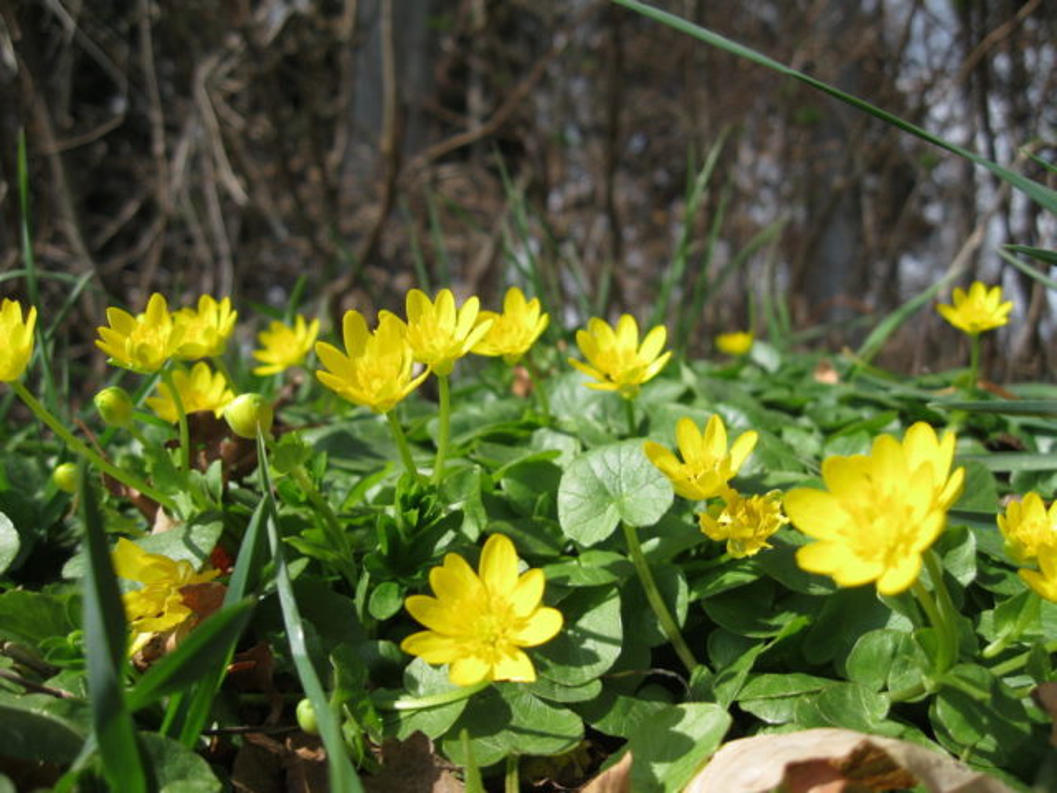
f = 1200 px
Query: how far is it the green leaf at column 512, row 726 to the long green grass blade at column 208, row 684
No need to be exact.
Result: 3 inches
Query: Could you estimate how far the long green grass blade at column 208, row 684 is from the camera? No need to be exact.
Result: 11 inches
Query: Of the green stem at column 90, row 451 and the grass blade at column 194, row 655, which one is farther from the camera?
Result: The green stem
